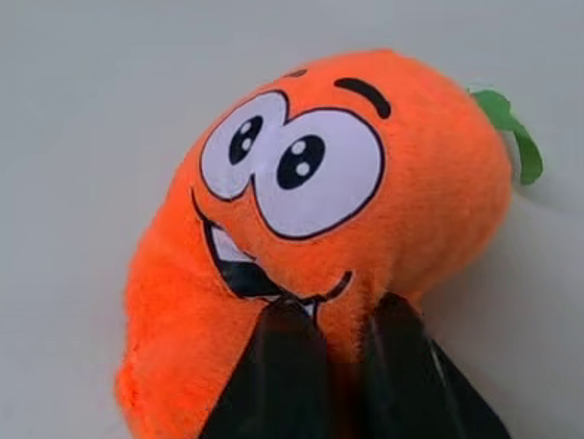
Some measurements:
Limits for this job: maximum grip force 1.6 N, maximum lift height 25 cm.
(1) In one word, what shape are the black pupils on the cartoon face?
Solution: Oval
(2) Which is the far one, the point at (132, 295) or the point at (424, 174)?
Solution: the point at (132, 295)
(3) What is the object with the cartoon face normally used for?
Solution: It is normally used as a toy to play with or cuddle.
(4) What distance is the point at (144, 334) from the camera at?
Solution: 4.3 inches
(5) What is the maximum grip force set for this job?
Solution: 1.6 N
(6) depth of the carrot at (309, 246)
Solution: 3.5 inches
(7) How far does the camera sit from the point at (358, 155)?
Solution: 3.5 inches
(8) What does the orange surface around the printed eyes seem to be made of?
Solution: It seems to be made of soft, fuzzy plush fabric.
